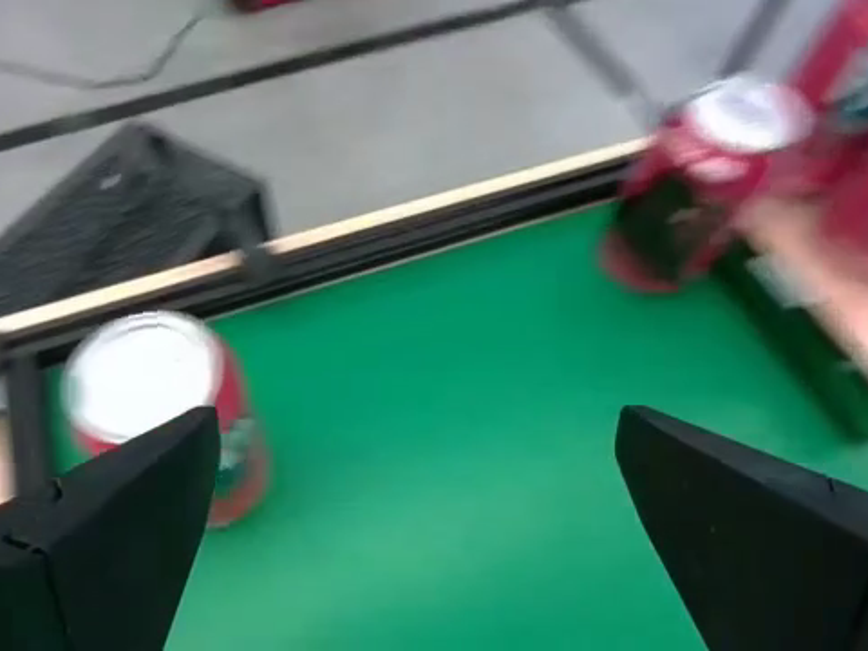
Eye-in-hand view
What's the forward offset of the red cola can near x=727, y=136 from the fingertips along the tool axis?
Options: 21 centimeters | 35 centimeters

21 centimeters

I'm aiming for the red cola can near x=727, y=136: left or right from here?
Options: right | left

right

How far vertically does the red cola can near x=727, y=136 sit from the gripper's forward line, in the gripper's own frame?
Options: 5 centimeters down | 5 centimeters up

5 centimeters up

